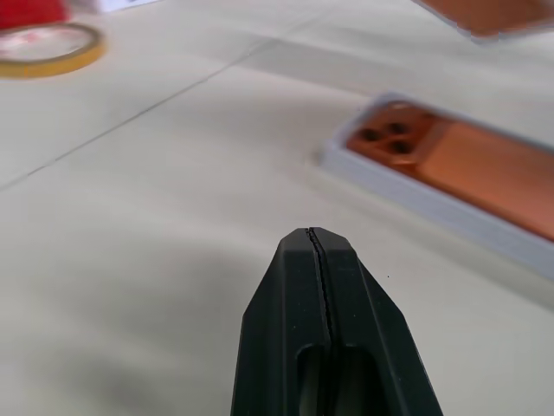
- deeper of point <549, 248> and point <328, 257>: point <549, 248>
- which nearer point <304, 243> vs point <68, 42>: point <304, 243>
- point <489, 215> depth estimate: 18.2 centimetres
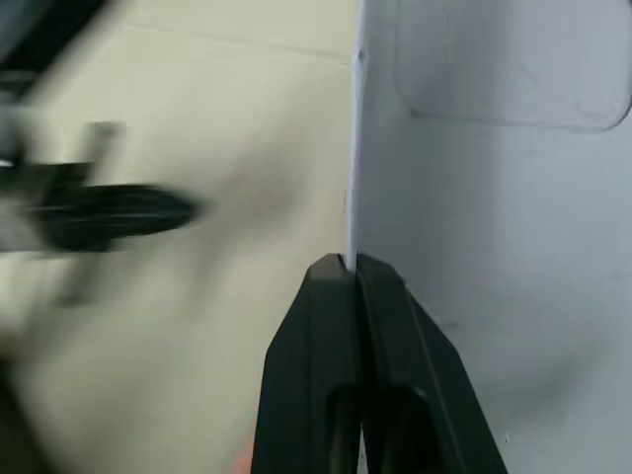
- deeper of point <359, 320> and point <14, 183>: point <14, 183>
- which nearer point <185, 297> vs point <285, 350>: point <285, 350>
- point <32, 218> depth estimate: 21.9 centimetres
